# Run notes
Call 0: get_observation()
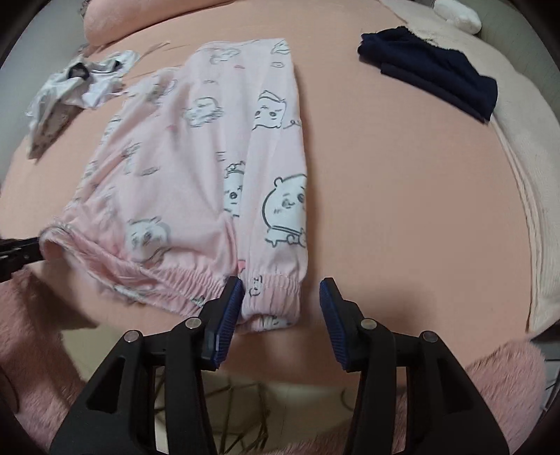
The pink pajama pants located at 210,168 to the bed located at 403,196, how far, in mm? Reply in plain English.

The pink pajama pants located at 210,168 and the bed located at 403,196 are 131mm apart.

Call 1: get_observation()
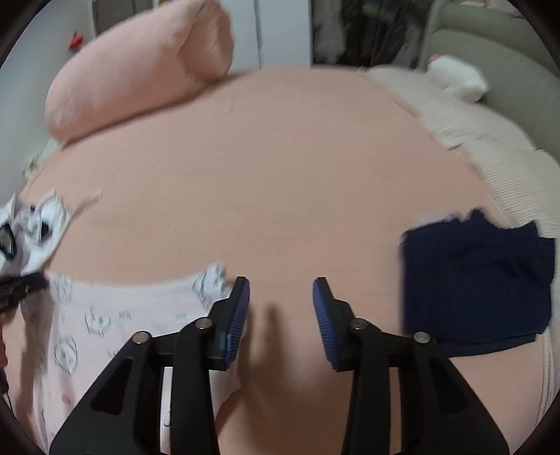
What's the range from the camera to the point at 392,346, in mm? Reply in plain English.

The distance between the lens and the point at 392,346 is 67mm.

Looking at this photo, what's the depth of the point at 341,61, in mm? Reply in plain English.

Measured from the camera, the point at 341,61 is 1222mm away.

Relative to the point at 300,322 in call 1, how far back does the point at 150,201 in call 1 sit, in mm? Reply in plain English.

The additional distance from the camera to the point at 150,201 in call 1, beyond the point at 300,322 in call 1, is 103mm.

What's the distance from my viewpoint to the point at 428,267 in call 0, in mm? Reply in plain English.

Along the camera's viewing axis, the point at 428,267 in call 0 is 113mm out.

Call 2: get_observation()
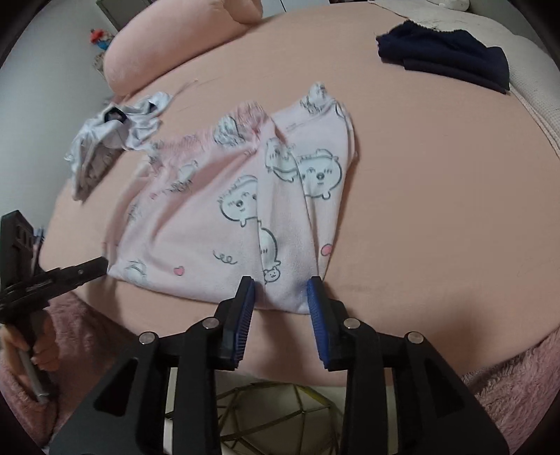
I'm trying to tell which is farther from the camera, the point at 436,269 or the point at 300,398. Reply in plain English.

Checking the point at 436,269 against the point at 300,398, the farther from the camera turns out to be the point at 300,398.

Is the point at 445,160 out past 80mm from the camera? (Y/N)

Y

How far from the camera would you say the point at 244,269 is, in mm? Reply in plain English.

The image puts the point at 244,269 at a depth of 132mm.

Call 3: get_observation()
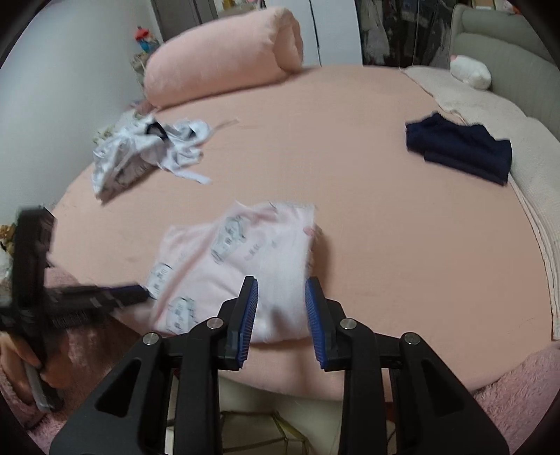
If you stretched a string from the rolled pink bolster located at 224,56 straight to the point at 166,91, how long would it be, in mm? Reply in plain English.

The estimated distance from the point at 166,91 to the rolled pink bolster located at 224,56 is 361mm.

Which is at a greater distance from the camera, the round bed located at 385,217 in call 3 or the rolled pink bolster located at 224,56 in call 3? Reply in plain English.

Between the round bed located at 385,217 in call 3 and the rolled pink bolster located at 224,56 in call 3, the more distant from the lens is the rolled pink bolster.

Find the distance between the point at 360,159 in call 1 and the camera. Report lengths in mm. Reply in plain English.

Measured from the camera, the point at 360,159 in call 1 is 272mm away.

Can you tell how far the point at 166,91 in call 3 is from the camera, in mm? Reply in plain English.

Along the camera's viewing axis, the point at 166,91 in call 3 is 797mm out.

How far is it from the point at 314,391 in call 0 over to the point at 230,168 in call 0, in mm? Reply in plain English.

Taking depth into account, the point at 314,391 in call 0 and the point at 230,168 in call 0 are 146mm apart.

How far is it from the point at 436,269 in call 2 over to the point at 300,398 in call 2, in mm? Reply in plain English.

A straight line from the point at 436,269 in call 2 to the point at 300,398 in call 2 would be 483mm long.

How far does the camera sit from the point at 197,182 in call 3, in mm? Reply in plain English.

Measured from the camera, the point at 197,182 in call 3 is 359mm away.

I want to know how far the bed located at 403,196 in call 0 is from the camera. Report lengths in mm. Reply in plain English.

Looking through the camera, the bed located at 403,196 in call 0 is about 128mm away.

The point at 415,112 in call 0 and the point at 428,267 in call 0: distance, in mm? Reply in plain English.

The real-world distance between the point at 415,112 in call 0 and the point at 428,267 in call 0 is approximately 148mm.

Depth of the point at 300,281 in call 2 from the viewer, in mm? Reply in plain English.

The estimated depth of the point at 300,281 in call 2 from the camera is 121mm.

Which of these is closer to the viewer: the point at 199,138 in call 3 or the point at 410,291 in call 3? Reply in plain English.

Comparing the point at 199,138 in call 3 with the point at 410,291 in call 3, the nearer to the camera is the point at 410,291 in call 3.

